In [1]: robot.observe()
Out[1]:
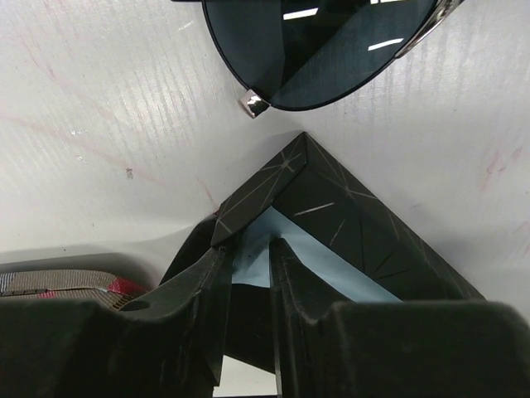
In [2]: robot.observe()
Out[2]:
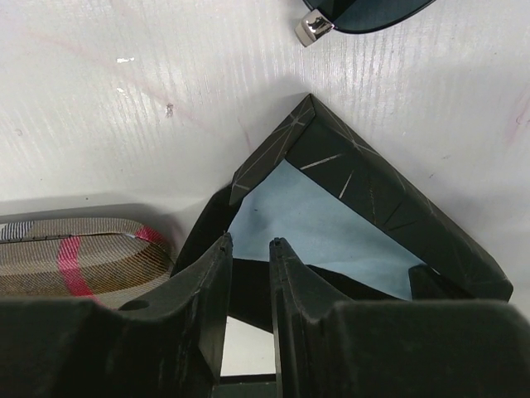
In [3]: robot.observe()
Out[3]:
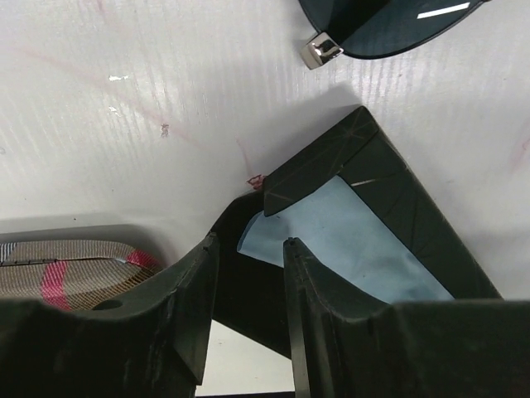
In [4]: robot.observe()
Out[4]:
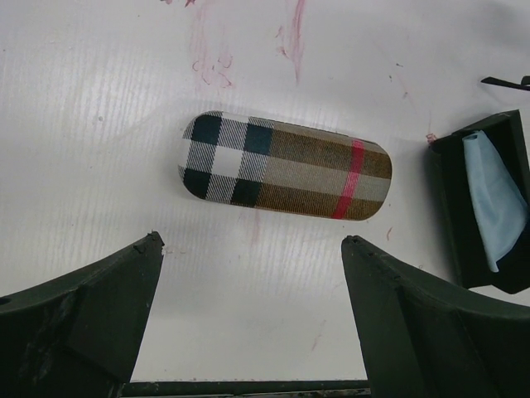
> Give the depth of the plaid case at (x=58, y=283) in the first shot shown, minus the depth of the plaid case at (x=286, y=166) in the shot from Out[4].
-5.2 cm.
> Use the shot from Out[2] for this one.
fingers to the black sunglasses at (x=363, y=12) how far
Approximately 9.9 cm.
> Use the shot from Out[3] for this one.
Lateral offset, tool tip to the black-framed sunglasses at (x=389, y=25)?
Right by 4.2 cm.
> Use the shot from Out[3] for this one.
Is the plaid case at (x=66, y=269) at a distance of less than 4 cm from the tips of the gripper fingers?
No.
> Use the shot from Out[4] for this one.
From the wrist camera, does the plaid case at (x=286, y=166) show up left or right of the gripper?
Right.
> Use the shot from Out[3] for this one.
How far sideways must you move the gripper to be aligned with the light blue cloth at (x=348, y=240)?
Right by 4.6 cm.
